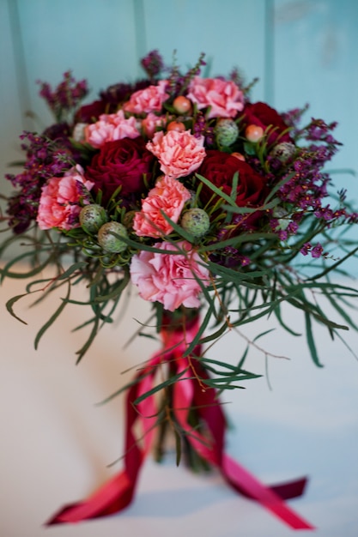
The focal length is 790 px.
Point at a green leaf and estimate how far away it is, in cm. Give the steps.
Pixel: (51, 318)
Edge pixels: (34, 346), (70, 286)
Apparent size = sqrt((70 - 34)**2 + (346 - 286)**2) = 70 px
Actual size ~ 5.9 cm
Depth = focal length * actual size / apparent size = 790 * 5.9 / 70 = 66.6 cm
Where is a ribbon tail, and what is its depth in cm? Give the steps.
Pixel: (230, 463)
Edge pixels: (177, 386), (299, 528)
Apparent size = sqrt((299 - 177)**2 + (528 - 386)**2) = 187 px
Actual size ~ 18.9 cm
Depth = focal length * actual size / apparent size = 790 * 18.9 / 187 = 79.8 cm
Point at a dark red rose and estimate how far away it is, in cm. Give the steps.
Pixel: (120, 168)
Edge pixels: (93, 188), (147, 149)
Apparent size = sqrt((147 - 93)**2 + (188 - 149)**2) = 67 px
Actual size ~ 5.4 cm
Depth = focal length * actual size / apparent size = 790 * 5.4 / 67 = 63.7 cm
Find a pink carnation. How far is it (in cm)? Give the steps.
Pixel: (169, 275)
Edge pixels: (130, 265), (209, 284)
Apparent size = sqrt((209 - 130)**2 + (284 - 265)**2) = 81 px
Actual size ~ 6.4 cm
Depth = focal length * actual size / apparent size = 790 * 6.4 / 81 = 62.4 cm
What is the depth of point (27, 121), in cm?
101.7
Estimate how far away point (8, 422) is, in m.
0.865
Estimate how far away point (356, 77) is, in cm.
94.4
